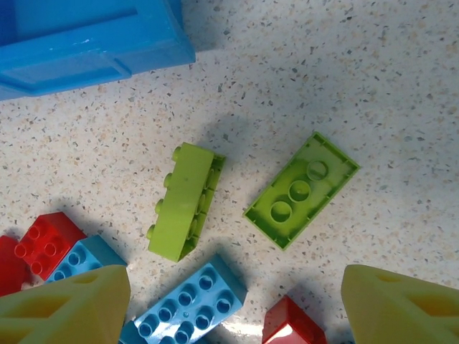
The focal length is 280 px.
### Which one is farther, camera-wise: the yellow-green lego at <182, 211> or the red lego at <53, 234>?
The red lego

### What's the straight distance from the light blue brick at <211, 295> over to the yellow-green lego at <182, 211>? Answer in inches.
Around 2.1 inches

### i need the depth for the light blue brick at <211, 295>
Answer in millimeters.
Around 162 millimeters

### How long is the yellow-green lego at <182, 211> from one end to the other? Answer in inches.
Around 2.5 inches

